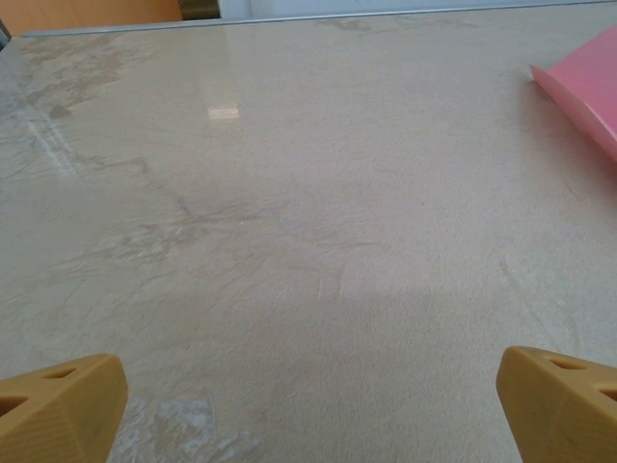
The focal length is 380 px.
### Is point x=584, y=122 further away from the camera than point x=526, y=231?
Yes

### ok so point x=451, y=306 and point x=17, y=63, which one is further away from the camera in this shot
Point x=17, y=63

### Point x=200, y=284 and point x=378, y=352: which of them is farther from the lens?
Point x=200, y=284

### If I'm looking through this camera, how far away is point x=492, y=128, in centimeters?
25 centimeters

